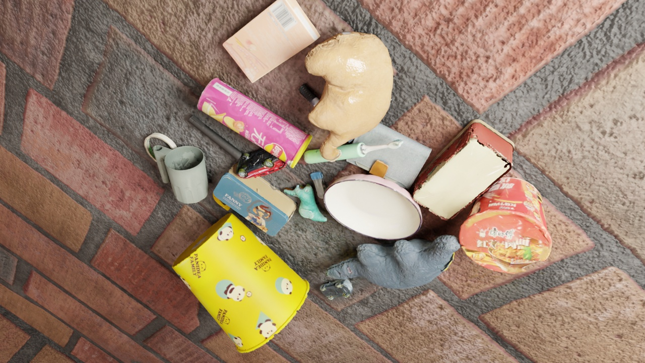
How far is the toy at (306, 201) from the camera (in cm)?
98.0
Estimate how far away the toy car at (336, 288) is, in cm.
112.5
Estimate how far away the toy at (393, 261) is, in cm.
93.0
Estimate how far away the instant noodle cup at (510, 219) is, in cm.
77.0
